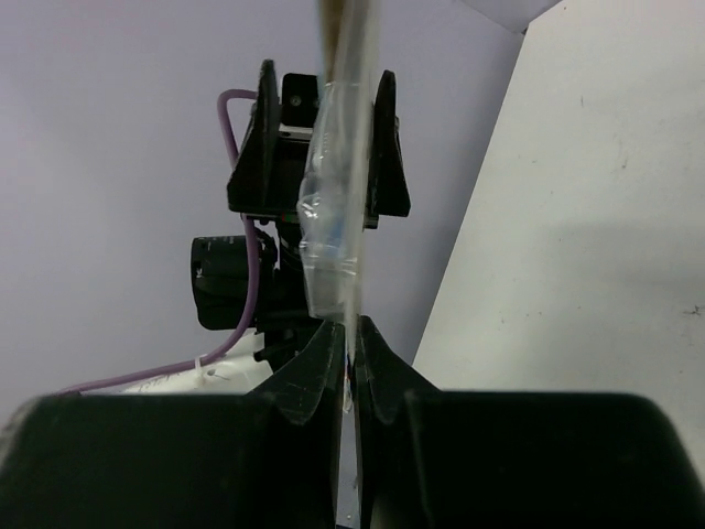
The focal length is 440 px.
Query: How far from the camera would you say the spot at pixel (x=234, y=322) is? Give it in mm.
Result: roughly 348 mm
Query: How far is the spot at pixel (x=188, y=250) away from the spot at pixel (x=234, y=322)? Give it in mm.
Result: roughly 340 mm
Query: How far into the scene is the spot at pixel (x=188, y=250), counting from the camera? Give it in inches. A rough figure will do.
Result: roughly 25 in
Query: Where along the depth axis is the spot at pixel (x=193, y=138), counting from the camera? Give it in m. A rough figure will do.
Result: roughly 0.63 m
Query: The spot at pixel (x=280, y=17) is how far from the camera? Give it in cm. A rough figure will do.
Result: roughly 64 cm
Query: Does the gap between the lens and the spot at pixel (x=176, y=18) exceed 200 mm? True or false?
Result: true
